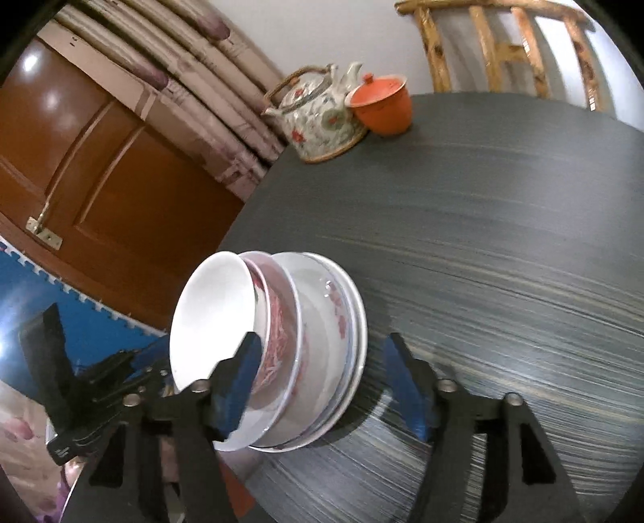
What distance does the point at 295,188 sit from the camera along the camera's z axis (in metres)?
0.358

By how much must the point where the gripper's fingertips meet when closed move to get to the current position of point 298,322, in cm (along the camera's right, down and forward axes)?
(-1.3, -1.0, 0.2)

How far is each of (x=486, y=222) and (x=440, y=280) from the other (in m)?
0.069

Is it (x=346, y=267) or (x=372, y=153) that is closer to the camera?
(x=346, y=267)

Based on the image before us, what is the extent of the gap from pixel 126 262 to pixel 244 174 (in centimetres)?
52.0

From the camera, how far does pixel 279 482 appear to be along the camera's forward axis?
0.534 feet

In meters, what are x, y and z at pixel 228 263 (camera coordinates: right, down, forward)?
(-0.064, -0.006, 0.164)

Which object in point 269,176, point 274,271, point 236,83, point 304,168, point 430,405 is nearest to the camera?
point 430,405

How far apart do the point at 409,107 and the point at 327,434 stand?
370 mm

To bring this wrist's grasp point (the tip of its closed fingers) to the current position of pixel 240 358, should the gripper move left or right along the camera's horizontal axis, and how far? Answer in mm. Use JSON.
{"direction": "left", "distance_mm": 34}

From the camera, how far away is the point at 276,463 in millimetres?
175

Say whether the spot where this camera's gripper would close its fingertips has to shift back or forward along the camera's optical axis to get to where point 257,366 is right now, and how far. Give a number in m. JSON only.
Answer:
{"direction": "back", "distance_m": 0.023}

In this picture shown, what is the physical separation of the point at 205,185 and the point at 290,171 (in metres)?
0.572

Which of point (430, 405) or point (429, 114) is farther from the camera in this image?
point (429, 114)

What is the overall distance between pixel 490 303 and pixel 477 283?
0.063ft

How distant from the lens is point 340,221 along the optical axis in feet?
0.894

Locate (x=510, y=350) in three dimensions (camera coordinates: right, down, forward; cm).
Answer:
(13.0, 5.3, 12.7)

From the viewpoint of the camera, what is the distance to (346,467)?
0.147 metres

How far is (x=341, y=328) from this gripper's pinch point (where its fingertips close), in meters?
0.039

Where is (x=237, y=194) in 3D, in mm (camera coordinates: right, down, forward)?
(-311, -288, 853)

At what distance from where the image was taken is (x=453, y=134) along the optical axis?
0.239 metres

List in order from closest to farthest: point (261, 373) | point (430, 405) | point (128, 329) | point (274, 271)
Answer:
point (430, 405)
point (261, 373)
point (274, 271)
point (128, 329)

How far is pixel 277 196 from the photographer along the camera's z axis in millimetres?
376

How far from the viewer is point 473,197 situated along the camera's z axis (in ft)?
0.633

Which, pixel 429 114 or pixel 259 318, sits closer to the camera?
pixel 259 318

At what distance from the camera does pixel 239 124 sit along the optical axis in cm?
62.7

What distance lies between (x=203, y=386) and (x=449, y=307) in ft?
0.548
